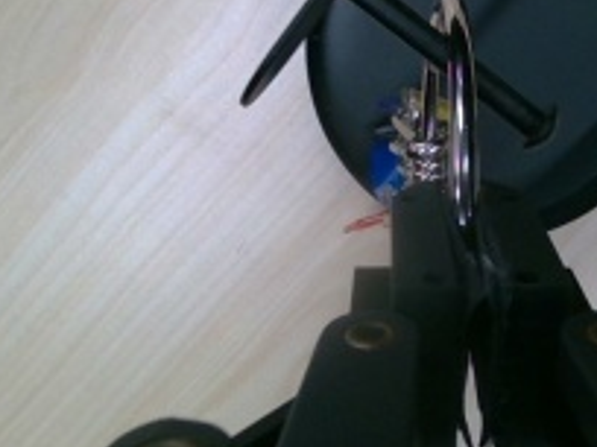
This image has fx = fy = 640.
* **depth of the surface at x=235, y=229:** 30.0 centimetres
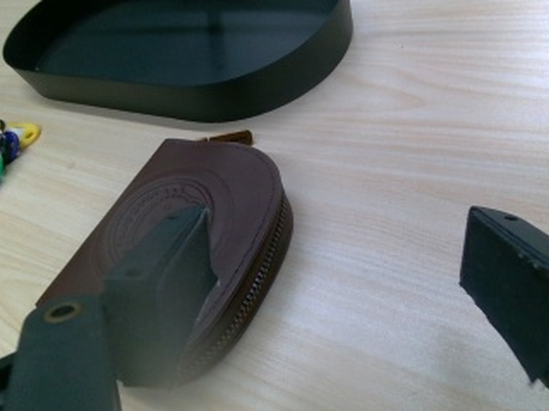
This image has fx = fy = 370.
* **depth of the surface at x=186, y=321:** 8.5 centimetres
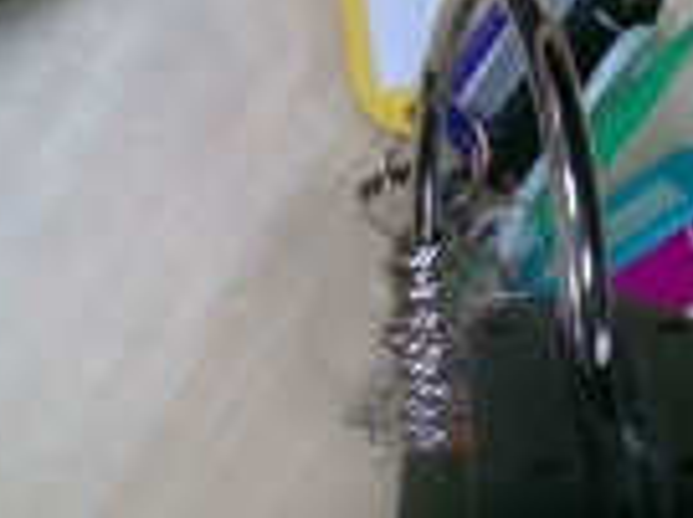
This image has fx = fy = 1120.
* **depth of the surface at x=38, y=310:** 20.9 centimetres
